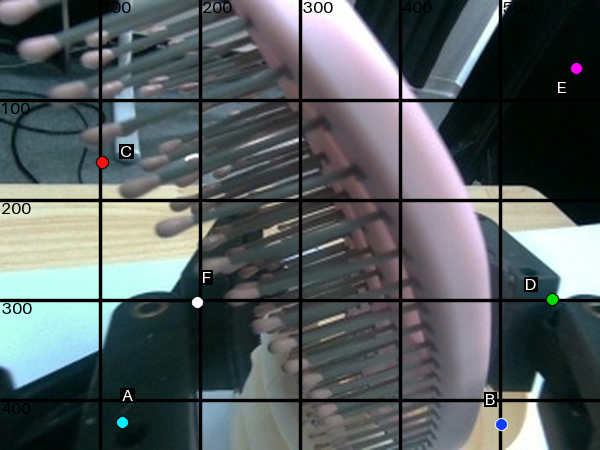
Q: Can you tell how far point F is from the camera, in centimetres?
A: 8 cm
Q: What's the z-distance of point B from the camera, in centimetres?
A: 12 cm
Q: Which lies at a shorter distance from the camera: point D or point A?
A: point A
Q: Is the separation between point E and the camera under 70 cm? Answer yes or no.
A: no
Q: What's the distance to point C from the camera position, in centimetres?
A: 122 cm
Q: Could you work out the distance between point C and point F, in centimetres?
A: 129 cm
